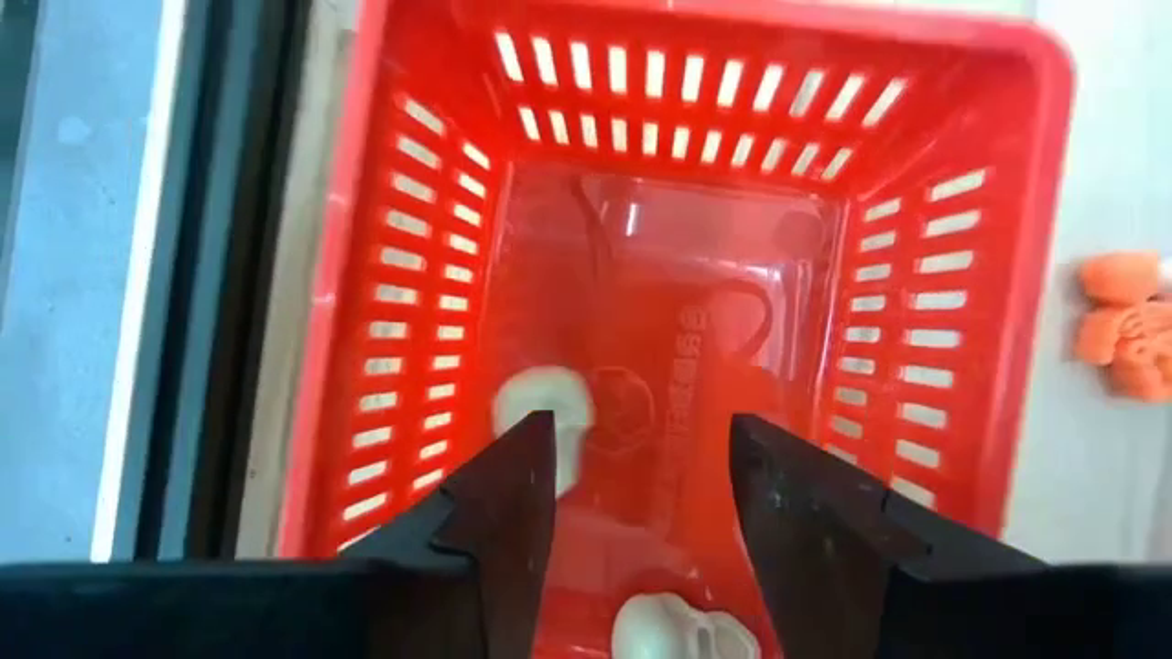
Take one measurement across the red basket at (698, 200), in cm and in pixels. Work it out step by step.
Actual size ≈ 11.5 cm
Opposite edges: (317, 276), (1027, 372)
Size in the image = √((1027 − 317)² + (372 − 276)²) = 716 px
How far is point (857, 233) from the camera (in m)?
0.14
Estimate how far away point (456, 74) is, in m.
0.12
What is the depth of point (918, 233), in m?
0.12
